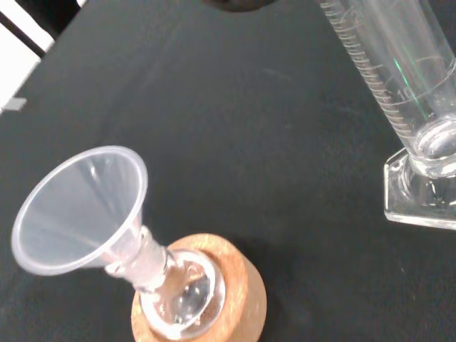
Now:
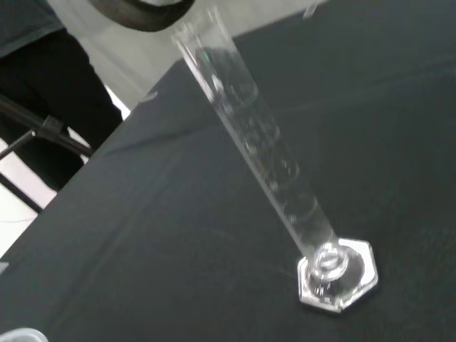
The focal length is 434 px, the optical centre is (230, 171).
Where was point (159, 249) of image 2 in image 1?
[200, 88]
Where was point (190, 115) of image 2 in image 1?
out of view
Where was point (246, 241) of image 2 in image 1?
[301, 81]
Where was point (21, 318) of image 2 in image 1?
[53, 153]
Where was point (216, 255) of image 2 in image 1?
[267, 95]
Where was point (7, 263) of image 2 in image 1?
[24, 99]
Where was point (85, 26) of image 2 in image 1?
out of view
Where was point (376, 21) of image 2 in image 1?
out of view
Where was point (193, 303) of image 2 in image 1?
[245, 142]
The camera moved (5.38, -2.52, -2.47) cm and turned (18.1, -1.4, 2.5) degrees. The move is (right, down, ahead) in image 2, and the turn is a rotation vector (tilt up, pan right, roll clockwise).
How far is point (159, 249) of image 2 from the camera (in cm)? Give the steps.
Same point in image 1: (200, 88)
Lens distortion: small
Without the rotation = (200, 88) rotated by (-18.1, 1.4, -2.5) degrees = (210, 228)
Parallax in x = 210 - 159 = 51 px
Pixels from centre = 210 - 230 = -20 px
Depth = (focal length * move right - pixels from centre * move ahead) / parallax = (434 * 5.38 - (-20) * (-2.47)) / 51 = (2334.92 - 49.4) / 51 = 2285.52 / 51 = 44.8 cm
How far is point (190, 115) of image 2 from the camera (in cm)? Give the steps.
Same point in image 1: out of view, so can't triangulate
Depth by eye ~ 69.5 cm
